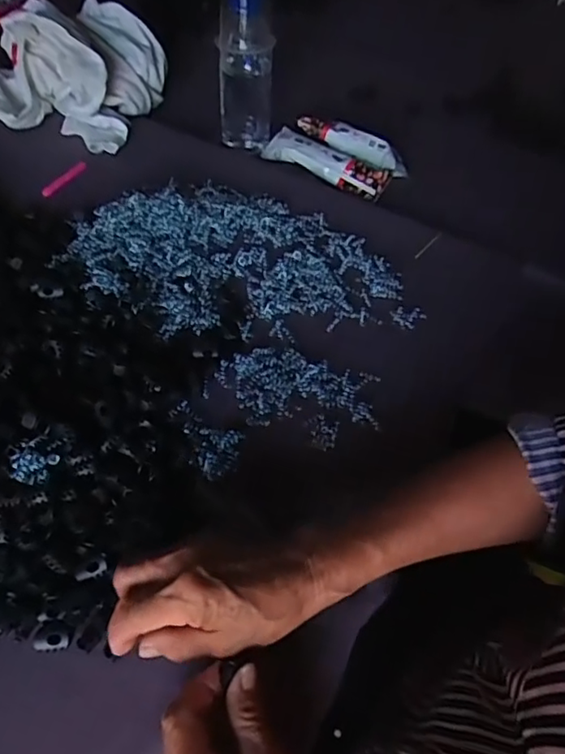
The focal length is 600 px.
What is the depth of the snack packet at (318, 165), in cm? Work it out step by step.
Endpoints: (270, 140), (383, 191)
True size ≈ 14.4 cm
Apparent size = sqrt((383 - 270)^2 + (191 - 140)^2) = 124 px
Depth = focal length * true size / apparent size = 600 * 14.4 / 124 = 69.7 cm
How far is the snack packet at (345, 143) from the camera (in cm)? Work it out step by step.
Endpoints: (297, 119), (406, 171)
True size ≈ 14.3 cm
Apparent size = sqrt((406 - 297)^2 + (171 - 119)^2) = 121 px
Depth = focal length * true size / apparent size = 600 * 14.3 / 121 = 70.9 cm
